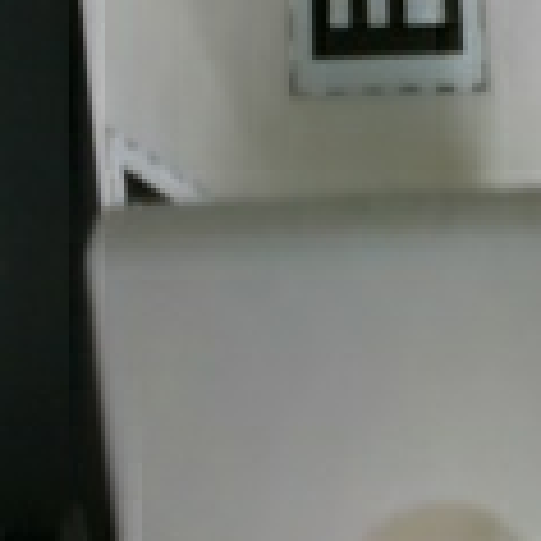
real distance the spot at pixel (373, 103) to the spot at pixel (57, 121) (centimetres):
5
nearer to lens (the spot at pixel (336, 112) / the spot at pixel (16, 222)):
spot at pixel (336, 112)
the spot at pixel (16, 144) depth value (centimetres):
13
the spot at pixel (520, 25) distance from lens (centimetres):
10
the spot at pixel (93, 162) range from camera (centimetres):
13
